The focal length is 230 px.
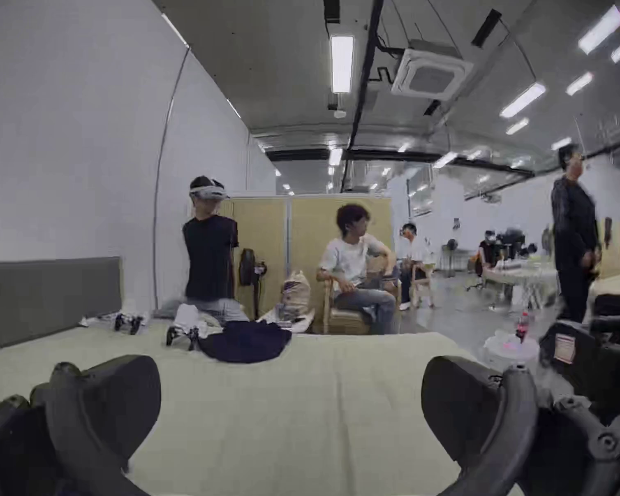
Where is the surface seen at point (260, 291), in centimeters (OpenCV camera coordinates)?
(-46.8, 41.1, 214.2)

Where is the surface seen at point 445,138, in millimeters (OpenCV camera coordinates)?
(4489, -3501, 6289)

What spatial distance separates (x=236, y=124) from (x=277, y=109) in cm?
376.4

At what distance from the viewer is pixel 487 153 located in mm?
6571

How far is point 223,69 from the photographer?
436.2cm

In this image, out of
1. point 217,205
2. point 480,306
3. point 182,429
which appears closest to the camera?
point 182,429

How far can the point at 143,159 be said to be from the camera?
4.720 ft

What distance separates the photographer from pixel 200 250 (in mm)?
1403

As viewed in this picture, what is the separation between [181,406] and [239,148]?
12.445 ft

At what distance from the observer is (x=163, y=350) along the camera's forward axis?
32.05 inches

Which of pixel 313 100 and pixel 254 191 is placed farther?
pixel 313 100

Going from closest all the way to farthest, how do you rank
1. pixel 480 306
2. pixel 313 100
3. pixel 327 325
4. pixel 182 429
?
1. pixel 182 429
2. pixel 327 325
3. pixel 480 306
4. pixel 313 100

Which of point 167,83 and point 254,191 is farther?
point 254,191

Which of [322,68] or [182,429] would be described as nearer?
[182,429]

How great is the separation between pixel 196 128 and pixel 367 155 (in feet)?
18.362

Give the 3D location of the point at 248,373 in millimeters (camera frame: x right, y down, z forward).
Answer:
(-210, 450, 737)

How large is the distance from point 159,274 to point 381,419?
193.4 cm

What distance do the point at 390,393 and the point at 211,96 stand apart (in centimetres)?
337.0

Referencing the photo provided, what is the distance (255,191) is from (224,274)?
11.047 feet

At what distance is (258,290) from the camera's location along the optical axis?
2.132 m

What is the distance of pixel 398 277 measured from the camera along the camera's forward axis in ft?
5.416

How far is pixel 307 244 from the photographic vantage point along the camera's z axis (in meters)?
2.203

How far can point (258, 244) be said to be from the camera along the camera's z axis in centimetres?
219.1
